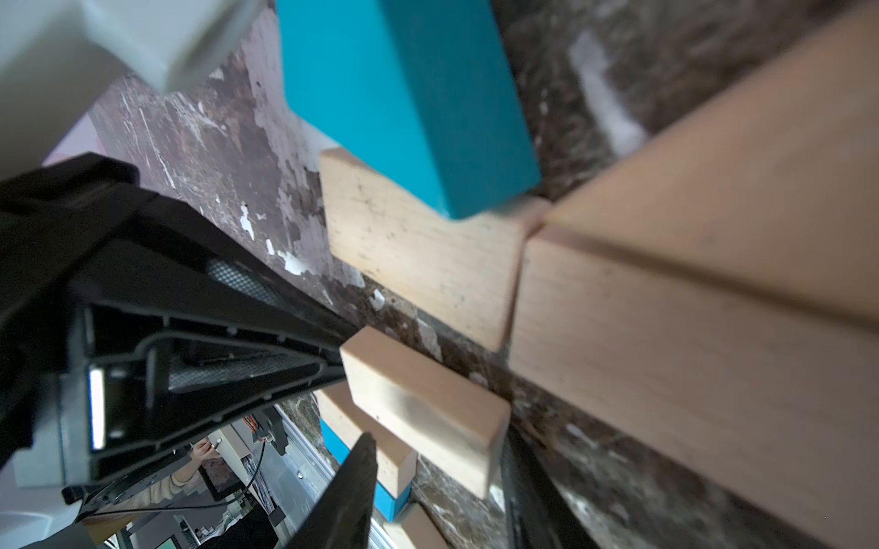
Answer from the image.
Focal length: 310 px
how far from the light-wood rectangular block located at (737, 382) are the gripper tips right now 77 millimeters
